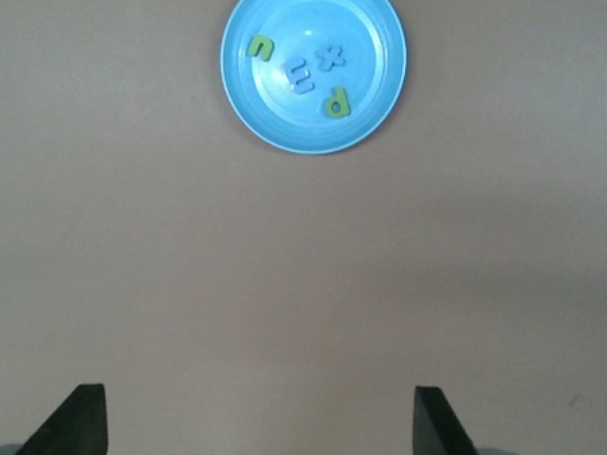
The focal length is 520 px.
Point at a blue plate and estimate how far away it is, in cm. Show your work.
Pixel: (376, 18)
Opposite edges: (220, 58), (405, 58)
Size in pixels = 405 - 220 = 185 px
Actual size ~ 20.0 cm
Depth = focal length * actual size / size in pixels = 520 * 20.0 / 185 = 56.2 cm
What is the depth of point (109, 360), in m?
0.657
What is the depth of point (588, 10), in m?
0.557
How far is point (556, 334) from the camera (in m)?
0.619
